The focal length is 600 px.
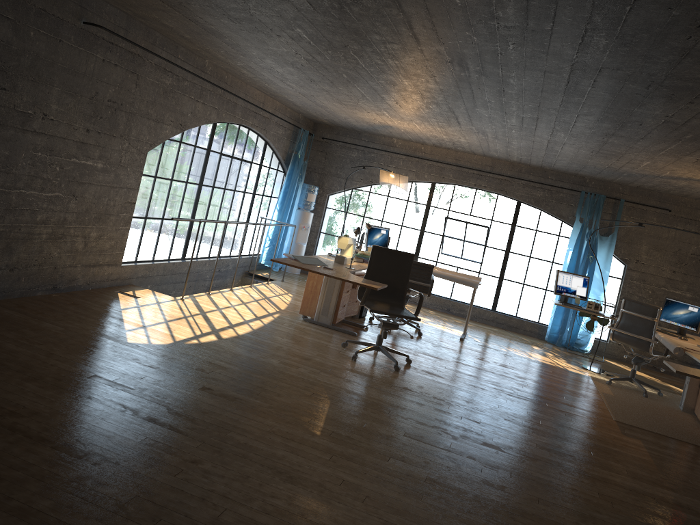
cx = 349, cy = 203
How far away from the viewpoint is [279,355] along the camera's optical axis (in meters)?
4.96

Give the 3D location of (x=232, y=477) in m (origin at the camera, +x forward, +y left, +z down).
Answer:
(2.80, 0.55, 1.27)

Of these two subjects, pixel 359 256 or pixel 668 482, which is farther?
pixel 359 256

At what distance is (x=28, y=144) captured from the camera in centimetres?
461

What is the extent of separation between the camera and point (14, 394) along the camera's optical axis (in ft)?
10.2

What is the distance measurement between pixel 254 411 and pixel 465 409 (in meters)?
1.84

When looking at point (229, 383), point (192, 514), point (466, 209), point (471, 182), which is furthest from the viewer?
point (466, 209)

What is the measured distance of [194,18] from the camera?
15.9 ft

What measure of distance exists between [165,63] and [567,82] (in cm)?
384

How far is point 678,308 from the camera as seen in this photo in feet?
23.0

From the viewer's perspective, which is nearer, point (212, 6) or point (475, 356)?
point (212, 6)

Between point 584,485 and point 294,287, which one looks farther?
point 294,287

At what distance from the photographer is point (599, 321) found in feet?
27.9

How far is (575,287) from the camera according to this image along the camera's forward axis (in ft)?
24.9

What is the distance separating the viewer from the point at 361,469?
10.5ft

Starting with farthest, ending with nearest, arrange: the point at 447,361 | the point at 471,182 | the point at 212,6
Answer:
the point at 471,182, the point at 447,361, the point at 212,6

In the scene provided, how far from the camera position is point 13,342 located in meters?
3.85

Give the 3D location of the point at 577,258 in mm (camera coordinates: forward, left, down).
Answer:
(8746, -3304, 795)

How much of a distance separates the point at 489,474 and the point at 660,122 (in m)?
2.95

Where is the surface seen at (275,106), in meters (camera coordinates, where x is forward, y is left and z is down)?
(8.63, 1.06, -1.39)

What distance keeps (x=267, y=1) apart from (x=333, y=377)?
2820 mm

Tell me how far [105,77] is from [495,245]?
57.9 feet

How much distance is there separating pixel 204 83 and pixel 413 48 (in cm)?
325
